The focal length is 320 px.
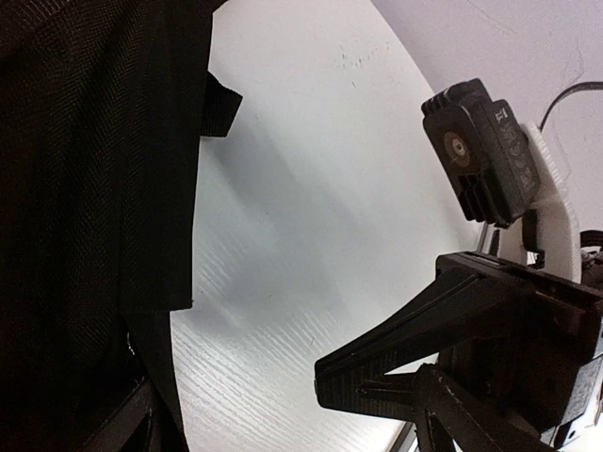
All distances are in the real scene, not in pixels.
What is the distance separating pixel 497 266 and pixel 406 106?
27.5cm

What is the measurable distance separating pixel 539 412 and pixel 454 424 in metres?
0.055

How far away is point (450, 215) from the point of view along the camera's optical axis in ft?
1.174

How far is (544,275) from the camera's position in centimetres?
10.3

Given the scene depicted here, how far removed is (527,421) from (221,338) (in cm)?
16.0

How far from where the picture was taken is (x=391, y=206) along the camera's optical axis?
11.33 inches

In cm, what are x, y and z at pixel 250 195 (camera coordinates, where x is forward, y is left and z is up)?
(20.5, 2.8, 1.6)

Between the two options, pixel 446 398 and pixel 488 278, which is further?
pixel 488 278

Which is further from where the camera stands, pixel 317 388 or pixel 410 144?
pixel 410 144

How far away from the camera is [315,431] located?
19.5 centimetres

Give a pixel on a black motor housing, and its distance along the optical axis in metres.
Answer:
[480,152], 0.096 metres

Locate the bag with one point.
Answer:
(94, 187)

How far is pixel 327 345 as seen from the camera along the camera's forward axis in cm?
21.6

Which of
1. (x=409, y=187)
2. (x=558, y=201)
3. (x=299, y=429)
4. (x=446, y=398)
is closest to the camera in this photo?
(x=446, y=398)

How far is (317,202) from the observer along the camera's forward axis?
23.6 cm

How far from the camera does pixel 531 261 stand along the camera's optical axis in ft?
0.380

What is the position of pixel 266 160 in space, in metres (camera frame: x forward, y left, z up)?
(0.217, 0.019, 0.041)

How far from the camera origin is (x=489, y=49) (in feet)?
1.117

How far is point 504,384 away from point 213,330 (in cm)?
15.0
